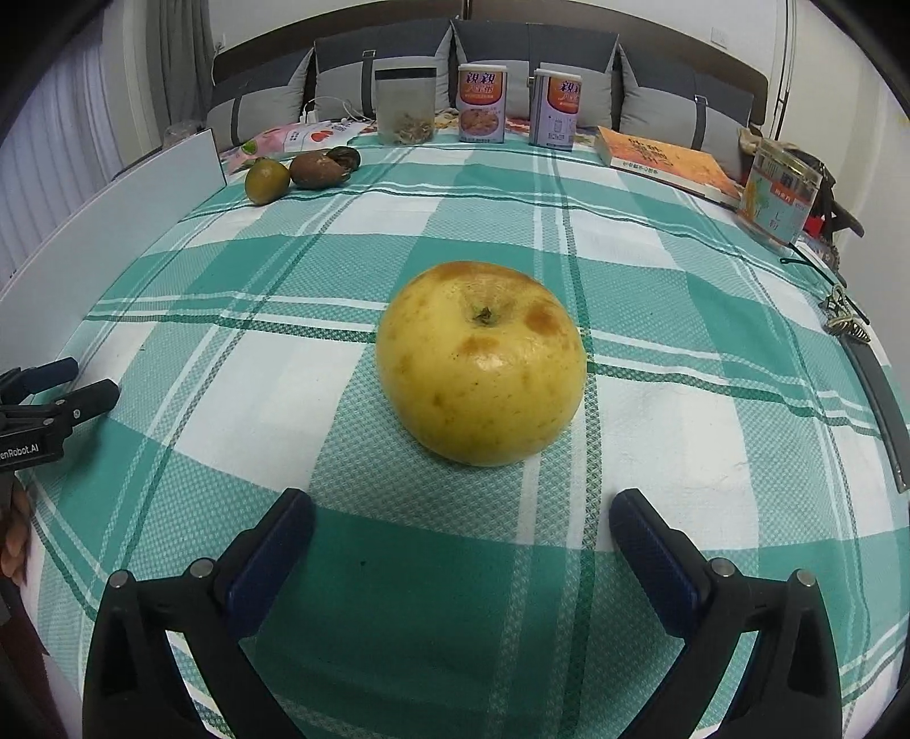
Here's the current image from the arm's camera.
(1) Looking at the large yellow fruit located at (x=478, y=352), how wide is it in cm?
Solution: 5.8 centimetres
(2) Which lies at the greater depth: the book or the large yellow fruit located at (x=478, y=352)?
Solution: the book
